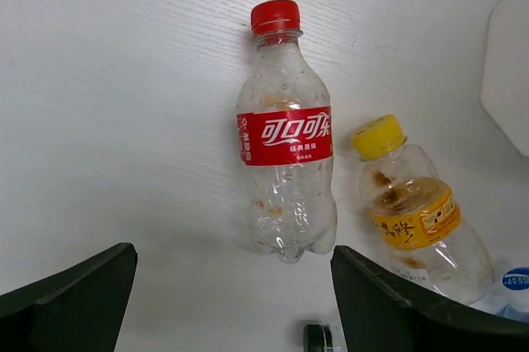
Approach-axis distance from fingertips to the yellow-capped bottle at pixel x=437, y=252, please. Report lengths in m.
Looks like 0.05 meters.
Should the jaws be shifted right to match up with the yellow-capped bottle?
Yes
